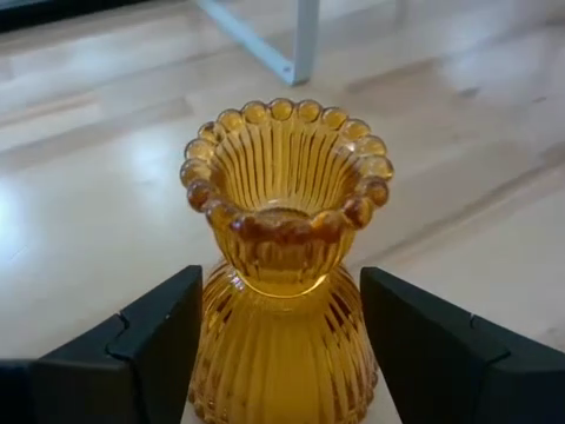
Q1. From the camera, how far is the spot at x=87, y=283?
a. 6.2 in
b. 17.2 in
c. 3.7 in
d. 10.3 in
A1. a.

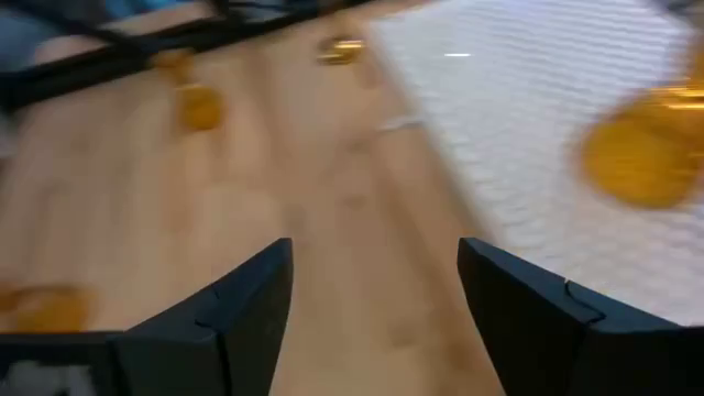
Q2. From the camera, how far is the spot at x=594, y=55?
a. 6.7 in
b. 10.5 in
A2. b.

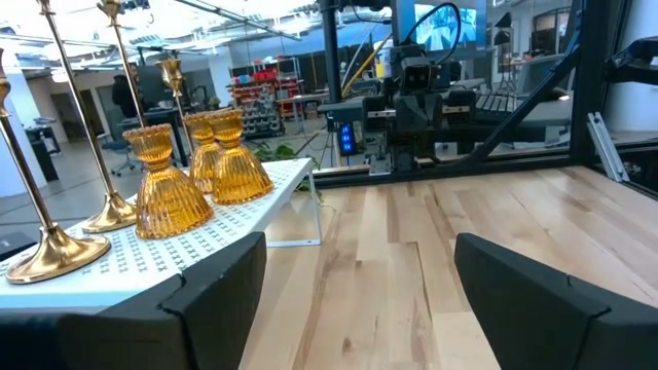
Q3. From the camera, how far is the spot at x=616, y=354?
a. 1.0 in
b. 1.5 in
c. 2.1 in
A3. c.

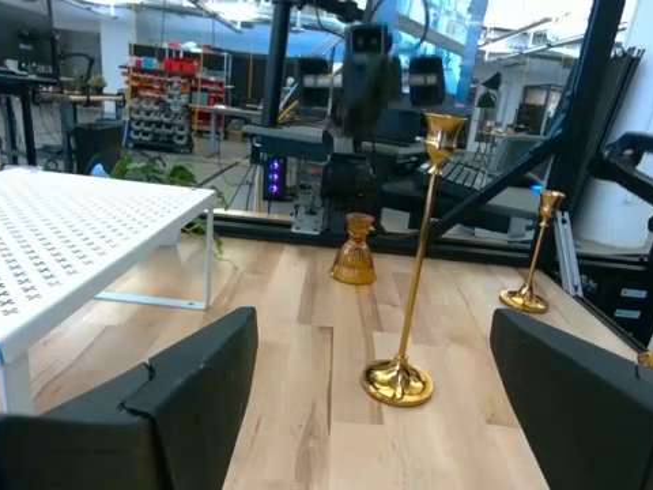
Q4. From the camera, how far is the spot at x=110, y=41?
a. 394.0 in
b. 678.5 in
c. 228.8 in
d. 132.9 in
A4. d.

